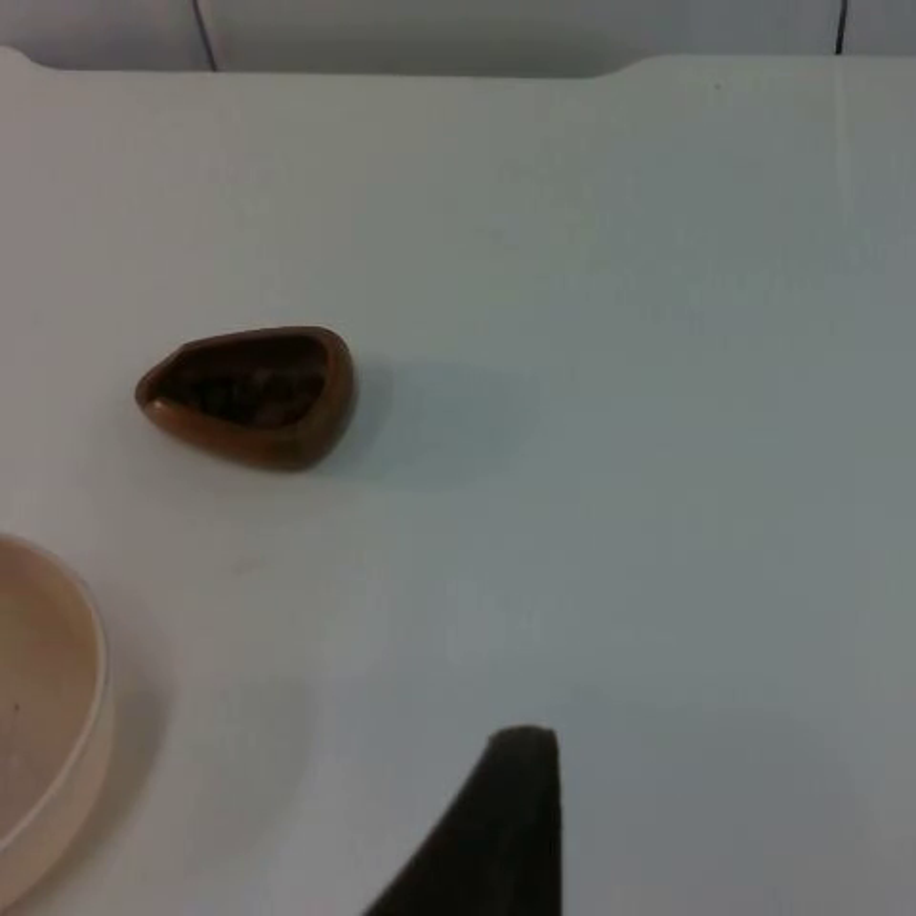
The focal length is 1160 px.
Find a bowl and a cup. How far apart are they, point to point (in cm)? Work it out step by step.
Bowl: pixel (39, 716), depth ≈ 43.4 cm
Cup: pixel (249, 394), depth ≈ 53.6 cm
Difference across the image ≈ 13.6 cm
Depth difference = 53.6 - 43.4 = 10.2 cm
Straight-line distance = sqrt(difference across the image^2 + depth difference^2) = sqrt(13.6^2 + 10.2^2) = 17.0 cm
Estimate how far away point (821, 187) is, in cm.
63.7
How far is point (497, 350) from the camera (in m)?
0.562
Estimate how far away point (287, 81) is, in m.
0.721
